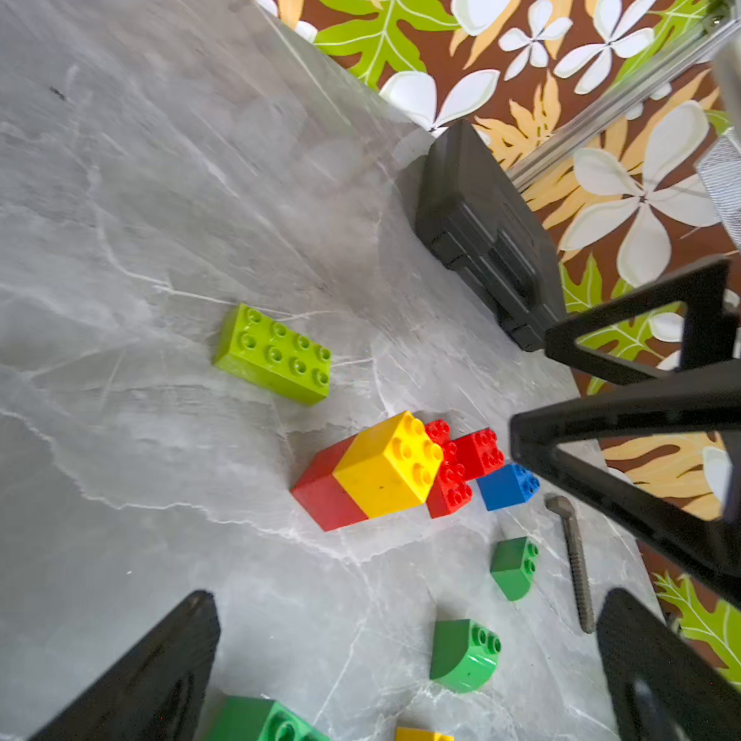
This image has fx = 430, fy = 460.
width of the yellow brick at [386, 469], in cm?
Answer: About 4.8 cm
